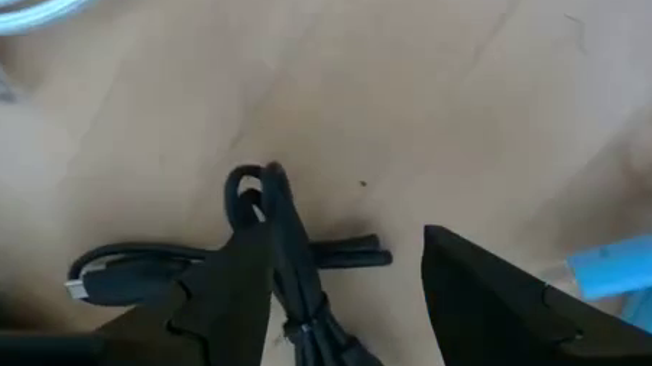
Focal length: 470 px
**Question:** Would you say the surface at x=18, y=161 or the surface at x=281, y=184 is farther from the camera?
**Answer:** the surface at x=18, y=161

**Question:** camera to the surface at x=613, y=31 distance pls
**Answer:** 14.1 centimeters

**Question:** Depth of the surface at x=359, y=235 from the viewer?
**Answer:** 16.9 centimeters

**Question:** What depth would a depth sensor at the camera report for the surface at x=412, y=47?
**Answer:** 14.8 centimeters

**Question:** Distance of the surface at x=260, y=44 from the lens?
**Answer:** 15.1 centimeters

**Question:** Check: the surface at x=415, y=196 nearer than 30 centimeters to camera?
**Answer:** yes

